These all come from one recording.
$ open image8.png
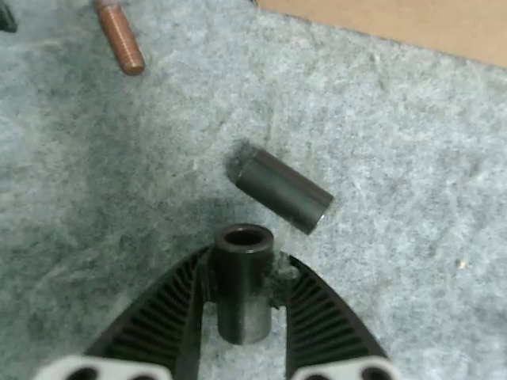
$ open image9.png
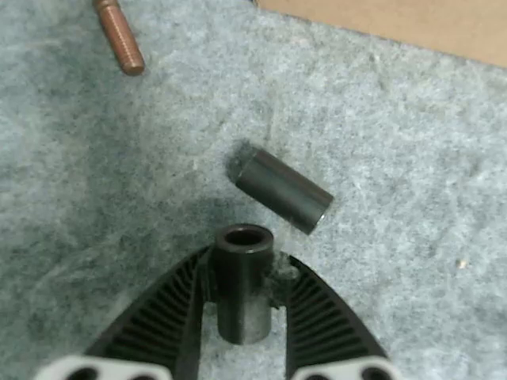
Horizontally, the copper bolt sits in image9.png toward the left.
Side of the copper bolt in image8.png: left.
